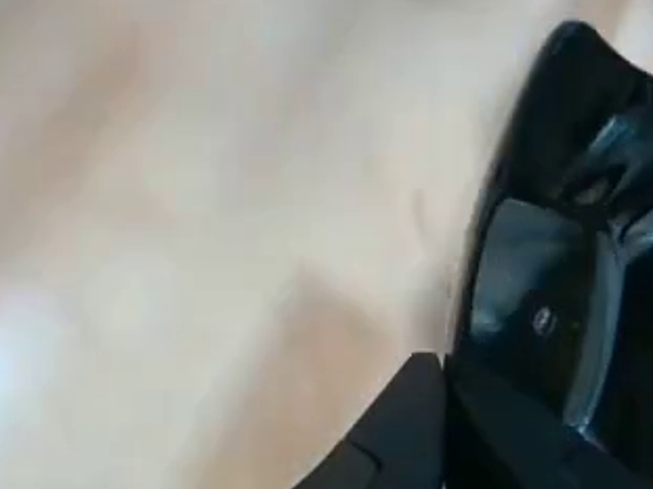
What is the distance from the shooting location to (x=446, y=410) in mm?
85

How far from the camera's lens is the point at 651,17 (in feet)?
1.263

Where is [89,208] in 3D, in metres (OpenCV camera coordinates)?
(-0.087, -0.013, 0.259)

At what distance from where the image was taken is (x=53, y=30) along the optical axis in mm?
280

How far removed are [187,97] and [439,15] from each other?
136 mm

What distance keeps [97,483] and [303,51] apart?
196mm

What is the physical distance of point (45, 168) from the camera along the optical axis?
26.0cm

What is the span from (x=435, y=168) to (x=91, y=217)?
14.6 centimetres

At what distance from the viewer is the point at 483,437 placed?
7.6cm

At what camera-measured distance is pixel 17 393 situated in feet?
0.759

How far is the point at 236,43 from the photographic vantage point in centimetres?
30.1

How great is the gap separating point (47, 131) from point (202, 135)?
0.187 ft

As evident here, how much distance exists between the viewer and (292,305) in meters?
0.267

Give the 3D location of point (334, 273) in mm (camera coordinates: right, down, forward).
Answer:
(4, 12, 276)

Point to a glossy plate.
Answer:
[630,286]

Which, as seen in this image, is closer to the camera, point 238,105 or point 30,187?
point 30,187

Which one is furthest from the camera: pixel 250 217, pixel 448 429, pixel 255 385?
pixel 250 217

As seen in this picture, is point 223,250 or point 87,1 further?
point 87,1
